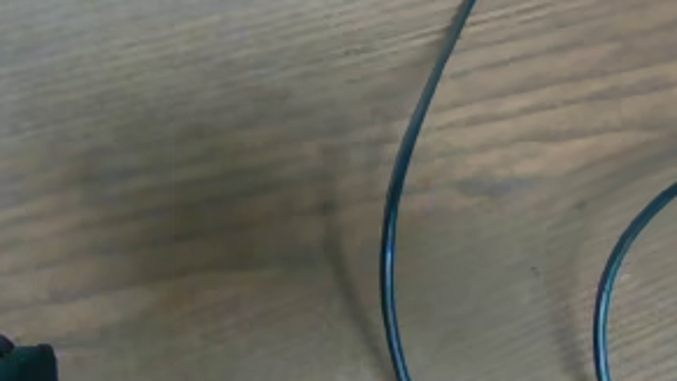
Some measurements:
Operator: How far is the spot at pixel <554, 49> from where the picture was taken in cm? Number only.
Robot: 35.9
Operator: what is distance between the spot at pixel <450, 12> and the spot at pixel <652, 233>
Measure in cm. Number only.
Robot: 14.2
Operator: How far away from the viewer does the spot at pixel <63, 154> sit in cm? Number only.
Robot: 33.6
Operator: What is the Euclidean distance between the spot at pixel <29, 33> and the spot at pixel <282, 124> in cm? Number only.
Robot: 12.9
